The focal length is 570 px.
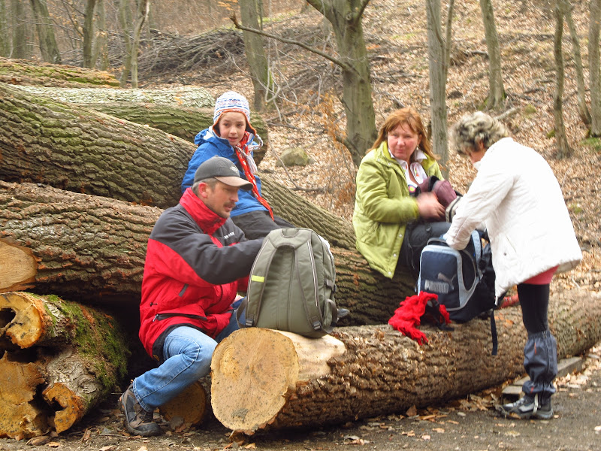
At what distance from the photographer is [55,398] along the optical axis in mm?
3537

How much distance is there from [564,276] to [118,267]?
5.96 meters

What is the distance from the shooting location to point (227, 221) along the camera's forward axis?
4086mm

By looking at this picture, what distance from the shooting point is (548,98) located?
13.6 meters

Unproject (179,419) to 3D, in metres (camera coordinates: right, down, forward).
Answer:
(-0.78, 1.24, 3.65)

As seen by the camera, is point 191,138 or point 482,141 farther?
point 191,138

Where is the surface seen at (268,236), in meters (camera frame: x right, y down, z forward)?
(-0.19, 0.07, 3.40)

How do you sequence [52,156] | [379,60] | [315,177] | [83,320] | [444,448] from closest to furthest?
[444,448] → [83,320] → [52,156] → [315,177] → [379,60]

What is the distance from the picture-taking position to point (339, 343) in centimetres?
352

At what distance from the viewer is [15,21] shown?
45.6 feet

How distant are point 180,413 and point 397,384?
1437 mm

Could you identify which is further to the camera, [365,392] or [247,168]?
[247,168]

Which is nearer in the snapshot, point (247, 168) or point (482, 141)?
point (482, 141)

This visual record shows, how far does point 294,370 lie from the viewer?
313cm

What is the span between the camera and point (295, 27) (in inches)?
760

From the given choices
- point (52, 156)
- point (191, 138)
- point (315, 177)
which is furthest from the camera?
point (315, 177)

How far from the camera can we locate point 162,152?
533cm

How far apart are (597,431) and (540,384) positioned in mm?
434

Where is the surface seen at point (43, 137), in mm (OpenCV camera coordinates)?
(-2123, -731, 4695)

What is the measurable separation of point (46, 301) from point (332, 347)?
1876 millimetres

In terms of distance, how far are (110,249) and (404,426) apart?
2.42 m

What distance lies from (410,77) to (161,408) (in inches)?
542

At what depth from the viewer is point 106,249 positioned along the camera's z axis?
13.7 ft
